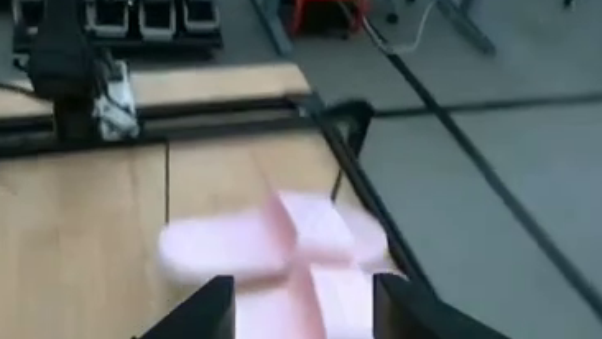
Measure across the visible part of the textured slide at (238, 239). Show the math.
True span ~ 25.4 cm
Endpoints: (159, 248), (378, 224)
Span in the image = sqrt((378 - 159)**2 + (248 - 224)**2) = 220 px
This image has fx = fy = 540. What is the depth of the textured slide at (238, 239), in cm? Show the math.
Depth = focal length * true span / span in the image = 540 * 25.4 / 220 = 62.3 cm
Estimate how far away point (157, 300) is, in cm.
60.2
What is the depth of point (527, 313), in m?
1.68
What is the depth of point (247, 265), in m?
0.56
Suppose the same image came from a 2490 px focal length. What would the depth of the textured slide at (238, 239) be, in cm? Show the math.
Depth = focal length * true span / span in the image = 2490 * 25.4 / 220 = 287.5 cm
